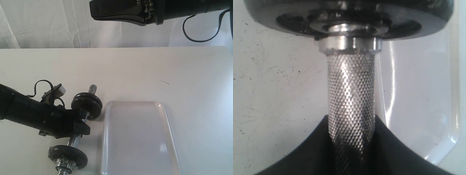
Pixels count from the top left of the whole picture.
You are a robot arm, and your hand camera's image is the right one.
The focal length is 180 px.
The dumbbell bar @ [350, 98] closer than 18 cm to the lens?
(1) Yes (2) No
(1)

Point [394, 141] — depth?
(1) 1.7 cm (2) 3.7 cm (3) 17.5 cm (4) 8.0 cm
(4)

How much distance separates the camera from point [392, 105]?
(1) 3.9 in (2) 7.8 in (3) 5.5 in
(2)

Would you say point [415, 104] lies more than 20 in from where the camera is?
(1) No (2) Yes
(1)

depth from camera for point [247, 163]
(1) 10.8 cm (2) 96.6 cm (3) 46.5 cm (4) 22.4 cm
(1)

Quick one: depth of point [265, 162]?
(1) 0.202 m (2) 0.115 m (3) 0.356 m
(2)

